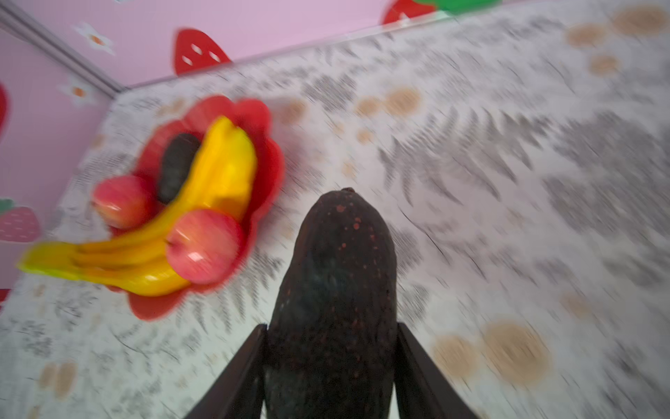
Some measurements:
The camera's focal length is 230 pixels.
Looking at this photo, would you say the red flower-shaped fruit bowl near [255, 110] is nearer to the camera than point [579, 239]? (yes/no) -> no
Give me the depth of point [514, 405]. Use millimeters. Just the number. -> 157
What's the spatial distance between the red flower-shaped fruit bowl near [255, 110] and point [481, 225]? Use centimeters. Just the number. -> 26.3
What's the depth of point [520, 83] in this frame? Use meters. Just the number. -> 0.234
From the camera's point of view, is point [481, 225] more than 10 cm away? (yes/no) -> yes
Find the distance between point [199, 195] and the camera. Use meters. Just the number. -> 0.270
